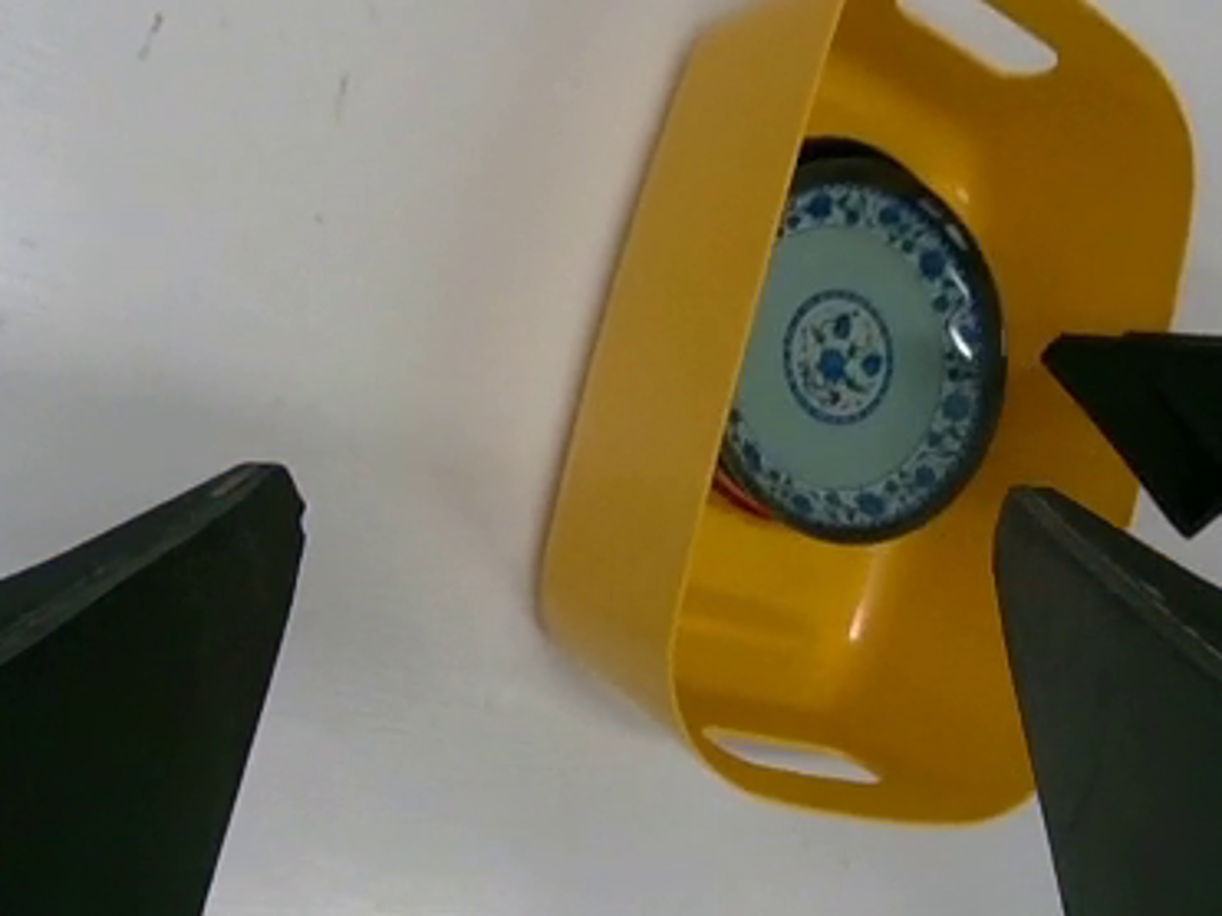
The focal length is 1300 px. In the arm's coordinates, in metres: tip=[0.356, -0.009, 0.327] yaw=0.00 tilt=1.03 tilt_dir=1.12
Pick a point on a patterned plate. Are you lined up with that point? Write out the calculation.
Patterned plate: pixel (871, 383)
Spot straight below the gripper: (93, 401)
Offset right in the picture ≈ 0.283 m
Offset up in the picture ≈ 0.006 m
Picture right, in the arm's axes = (cos(yaw), sin(yaw)) = (cos(0.00), sin(0.00)) = (1.000, 0.000)
Picture up, in the arm's axes = (-sin(yaw), cos(yaw)) = (0.000, 1.000)
Move = offset right × picture right + offset up × picture up = 0.283 × (1.000, 0.000) + 0.006 × (0.000, 1.000) = (0.283, 0.006) m
Target = tip + move = (0.356, -0.009) + (0.283, 0.006) = (0.639, -0.003) m
Length of the move = √(0.283² + 0.006²) = 0.283 m
Lined up (within 0.02 m)? 0.283 ≥ 0.02, so no
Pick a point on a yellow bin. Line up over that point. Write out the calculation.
Yellow bin: pixel (805, 657)
Spot straight below the gripper: (93, 401)
Offset right in the picture ≈ 0.293 m
Offset up in the picture ≈ -0.117 m
Picture right, in the arm's axes = (cos(yaw), sin(yaw)) = (cos(0.00), sin(0.00)) = (1.000, 0.000)
Picture up, in the arm's axes = (-sin(yaw), cos(yaw)) = (0.000, 1.000)
Move = offset right × picture right + offset up × picture up = 0.293 × (1.000, 0.000) + (-0.117) × (0.000, 1.000) = (0.293, -0.117) m
Target = tip + move = (0.356, -0.009) + (0.293, -0.117) = (0.649, -0.126) m
Length of the move = √(0.293² + (-0.117)²) = 0.315 m
Lined up already (within 0.02 m)? 0.315 ≥ 0.02, so no
